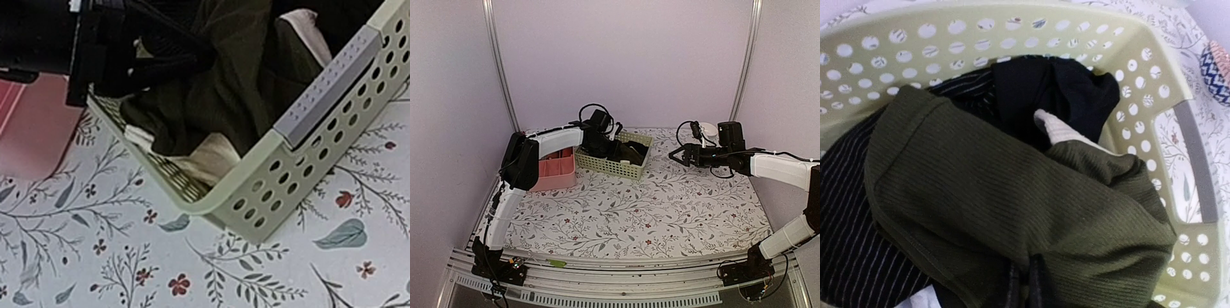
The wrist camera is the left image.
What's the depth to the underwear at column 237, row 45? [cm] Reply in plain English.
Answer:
Looking through the camera, the underwear at column 237, row 45 is about 31.0 cm away.
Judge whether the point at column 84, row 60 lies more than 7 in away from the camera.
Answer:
Yes
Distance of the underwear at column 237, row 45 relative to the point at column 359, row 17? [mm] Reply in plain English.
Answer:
The actual distance between the point at column 359, row 17 and the underwear at column 237, row 45 is close to 87 mm.
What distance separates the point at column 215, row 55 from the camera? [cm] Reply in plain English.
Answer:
Along the camera's viewing axis, the point at column 215, row 55 is 32.3 cm out.
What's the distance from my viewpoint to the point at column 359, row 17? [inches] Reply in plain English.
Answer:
From where the picture was taken, the point at column 359, row 17 is about 11.8 in away.
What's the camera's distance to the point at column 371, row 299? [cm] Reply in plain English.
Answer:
The distance from the camera to the point at column 371, row 299 is 25.2 cm.
